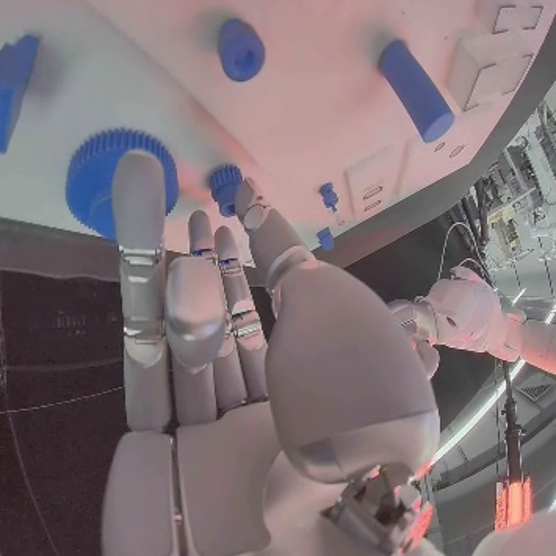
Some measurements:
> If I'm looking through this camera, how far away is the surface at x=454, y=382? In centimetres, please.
98.3 cm.
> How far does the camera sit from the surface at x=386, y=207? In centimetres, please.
30.6 cm.
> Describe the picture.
A grey robotic hand reaches toward a pale board fitted with blue gears and pegs, with another robot hand and workshop equipment behind it.
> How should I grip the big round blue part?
By its outer rim, gently
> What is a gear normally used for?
Transmitting rotation between parts
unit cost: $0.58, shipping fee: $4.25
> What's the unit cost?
$0.58
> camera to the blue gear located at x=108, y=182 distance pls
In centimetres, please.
7.9 cm.
